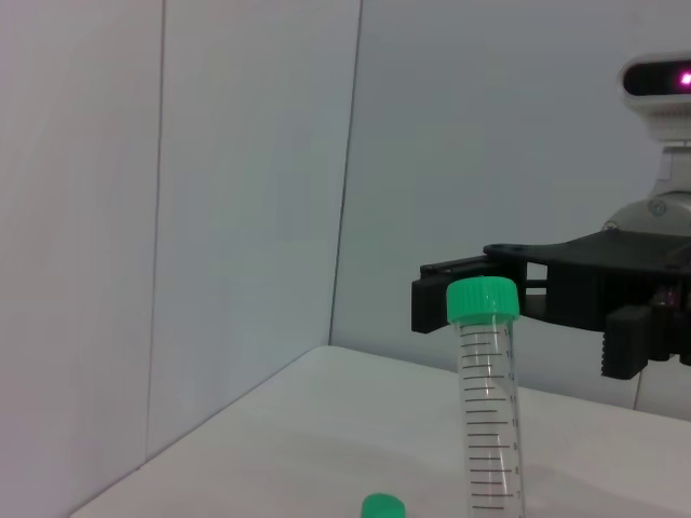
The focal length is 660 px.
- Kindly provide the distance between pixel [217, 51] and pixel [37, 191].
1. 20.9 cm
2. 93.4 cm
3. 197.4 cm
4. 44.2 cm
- 1. 20.9 cm
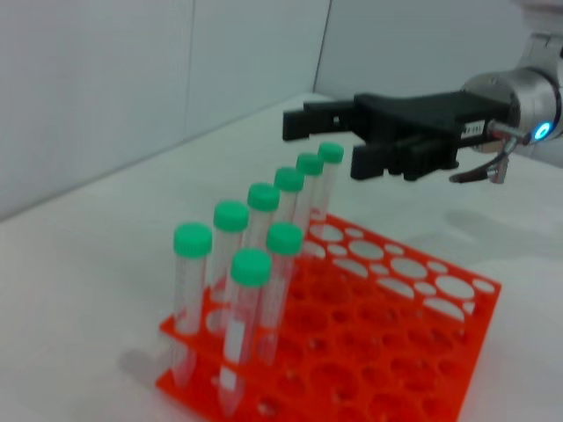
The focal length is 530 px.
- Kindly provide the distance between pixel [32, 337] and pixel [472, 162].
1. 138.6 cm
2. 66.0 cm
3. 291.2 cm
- 2. 66.0 cm
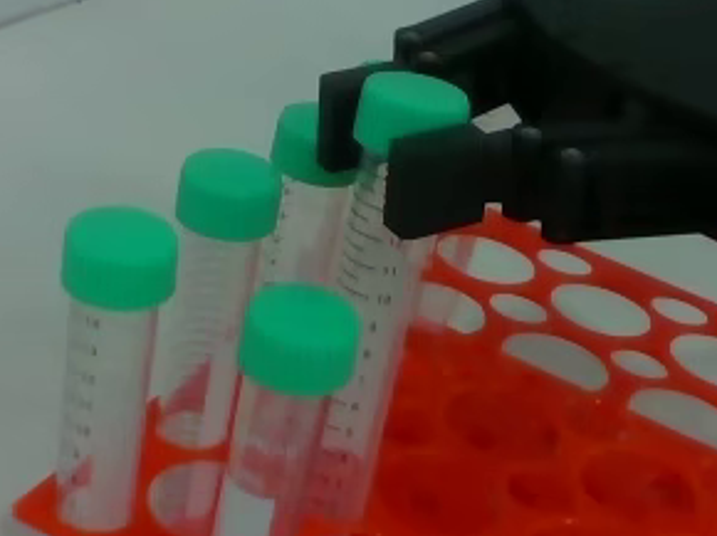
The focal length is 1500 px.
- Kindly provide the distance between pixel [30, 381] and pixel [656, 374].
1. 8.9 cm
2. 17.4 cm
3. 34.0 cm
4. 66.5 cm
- 2. 17.4 cm
